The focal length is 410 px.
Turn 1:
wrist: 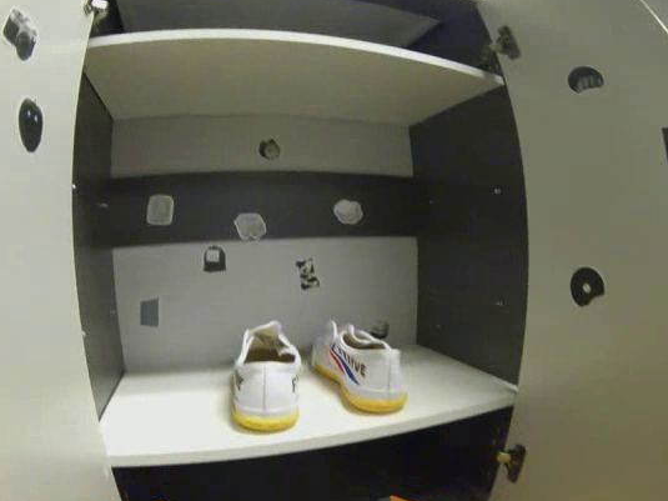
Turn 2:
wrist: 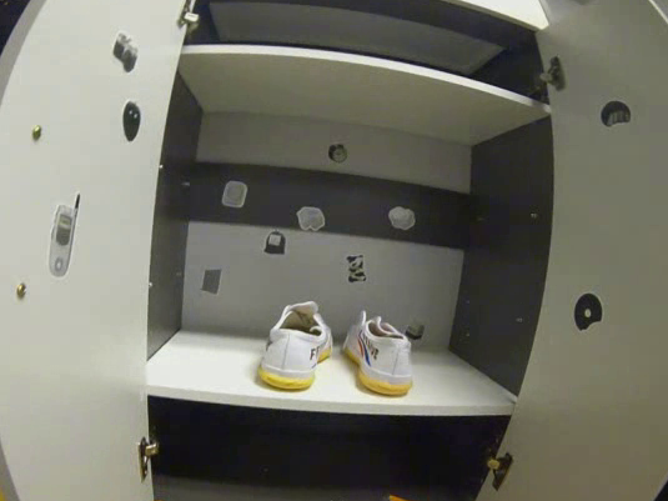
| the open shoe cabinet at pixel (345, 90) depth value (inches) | 21 |
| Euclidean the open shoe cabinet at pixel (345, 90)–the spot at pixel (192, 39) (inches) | 9 |
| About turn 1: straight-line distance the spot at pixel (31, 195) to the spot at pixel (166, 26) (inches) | 20 |
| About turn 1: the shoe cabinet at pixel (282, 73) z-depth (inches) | 18 |
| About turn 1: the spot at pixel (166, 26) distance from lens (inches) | 20 |
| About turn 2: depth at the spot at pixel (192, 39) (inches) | 18 |
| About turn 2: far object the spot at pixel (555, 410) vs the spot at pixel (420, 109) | spot at pixel (420, 109) |
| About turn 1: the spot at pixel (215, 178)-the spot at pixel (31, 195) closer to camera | spot at pixel (31, 195) |
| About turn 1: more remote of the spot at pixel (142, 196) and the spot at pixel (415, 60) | spot at pixel (142, 196) |
